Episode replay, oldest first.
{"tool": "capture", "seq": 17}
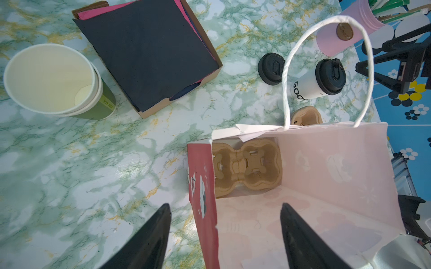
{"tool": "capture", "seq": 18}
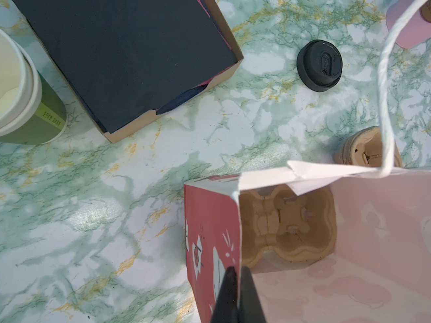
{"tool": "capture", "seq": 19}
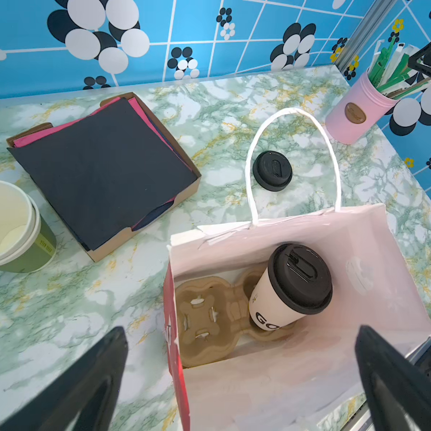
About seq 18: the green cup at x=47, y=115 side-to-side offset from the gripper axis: 0.19m left
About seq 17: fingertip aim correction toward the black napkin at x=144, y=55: 0.16m left, then 0.07m up
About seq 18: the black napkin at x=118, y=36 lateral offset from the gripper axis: 0.14m left
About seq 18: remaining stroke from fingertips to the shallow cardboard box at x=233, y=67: 0.29m
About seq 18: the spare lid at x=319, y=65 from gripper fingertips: 0.40m
